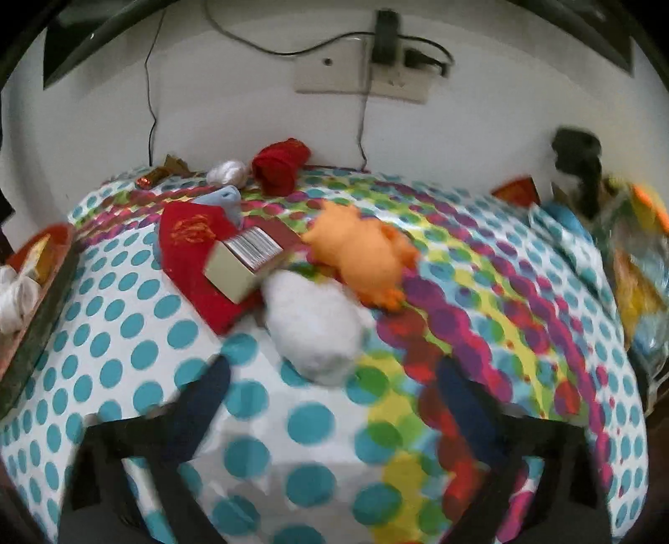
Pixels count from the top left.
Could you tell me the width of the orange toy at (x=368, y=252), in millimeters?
~46 millimeters
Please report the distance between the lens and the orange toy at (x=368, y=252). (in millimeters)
~154 millimeters
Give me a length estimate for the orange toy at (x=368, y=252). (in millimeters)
~71 millimeters
